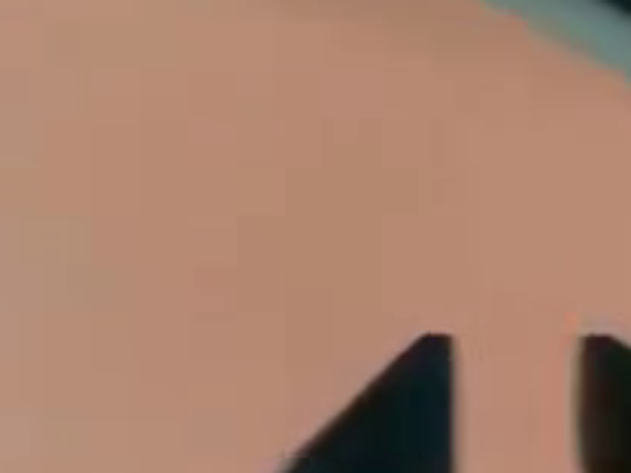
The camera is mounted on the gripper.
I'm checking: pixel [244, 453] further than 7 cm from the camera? yes
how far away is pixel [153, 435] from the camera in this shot Somewhere near 0.174 m.
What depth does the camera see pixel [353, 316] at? It's about 0.171 m away.
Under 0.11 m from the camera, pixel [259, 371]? no
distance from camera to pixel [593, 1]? Around 0.165 m.
